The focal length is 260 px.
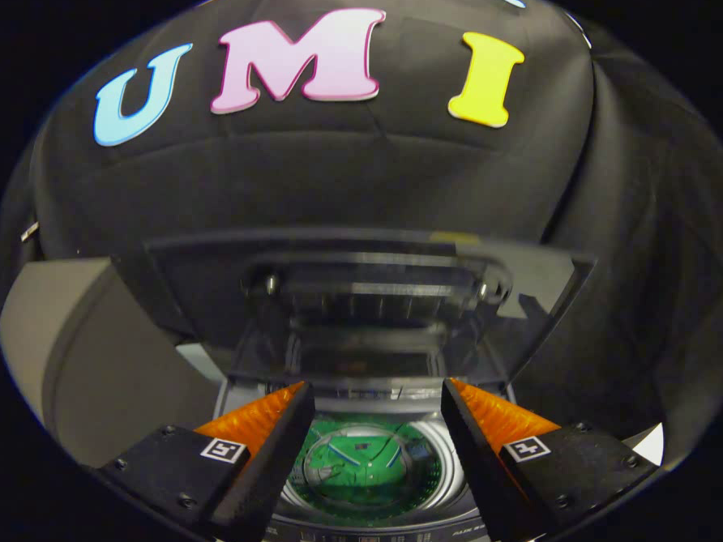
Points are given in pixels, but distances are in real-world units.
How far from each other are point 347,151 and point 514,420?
1.921ft

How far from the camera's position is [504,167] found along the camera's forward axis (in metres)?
0.544

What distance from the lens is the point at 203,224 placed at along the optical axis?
59.3cm

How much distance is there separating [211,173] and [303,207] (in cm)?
26.2

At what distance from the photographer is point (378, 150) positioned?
520 mm

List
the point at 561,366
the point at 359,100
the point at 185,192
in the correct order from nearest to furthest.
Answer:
the point at 359,100 → the point at 185,192 → the point at 561,366

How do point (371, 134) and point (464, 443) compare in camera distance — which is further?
point (371, 134)

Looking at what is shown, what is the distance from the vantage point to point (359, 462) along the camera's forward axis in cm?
54.8

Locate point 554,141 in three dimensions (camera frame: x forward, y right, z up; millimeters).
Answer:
(470, 511, 416)

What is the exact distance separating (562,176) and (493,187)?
0.262 meters

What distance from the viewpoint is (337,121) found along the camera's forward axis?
466 millimetres

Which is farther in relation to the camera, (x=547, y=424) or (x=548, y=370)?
(x=548, y=370)

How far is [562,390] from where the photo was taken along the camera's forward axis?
60.6cm

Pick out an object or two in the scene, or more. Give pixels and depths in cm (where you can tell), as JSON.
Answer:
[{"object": "green-lit round drum", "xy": [365, 468], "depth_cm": 53.3}, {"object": "black cloth wall", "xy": [374, 176], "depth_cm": 56.2}, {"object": "raised transparent washing machine lid", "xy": [374, 288]}, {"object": "blocky mount", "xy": [168, 463]}, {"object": "square black-and-white marker", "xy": [223, 449]}]

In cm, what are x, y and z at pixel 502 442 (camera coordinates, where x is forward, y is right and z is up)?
(6.8, 5.4, -7.7)

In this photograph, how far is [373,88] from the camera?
1.349 feet

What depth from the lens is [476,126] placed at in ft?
1.554

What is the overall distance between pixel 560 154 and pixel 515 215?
272 millimetres
